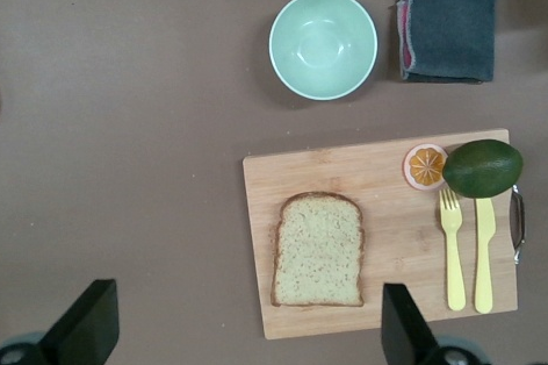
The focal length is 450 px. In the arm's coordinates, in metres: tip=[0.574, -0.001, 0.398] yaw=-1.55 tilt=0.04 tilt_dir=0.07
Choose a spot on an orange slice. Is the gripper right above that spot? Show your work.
Orange slice: pixel (424, 162)
Where the gripper would land: (272, 154)
Gap right in the image ≈ 0.185 m
Gap up in the image ≈ -0.012 m
Image right, in the arm's axes = (cos(yaw), sin(yaw)) = (cos(-1.55), sin(-1.55)) = (0.021, -1.000)
Image up, in the arm's axes = (-sin(yaw), cos(yaw)) = (1.000, 0.021)
Move = gap right * image right + gap up * image up = 0.185 * (0.021, -1.000) + (-0.012) * (1.000, 0.021) = (-0.008, -0.185) m
Goal = tip + move = (0.574, -0.001) + (-0.008, -0.185) = (0.566, -0.186) m
Distance to move = sqrt((-0.008)^2 + (-0.185)^2) = 0.185 m
Lined up (within 0.02 m)? 0.185 >= 0.02, so no
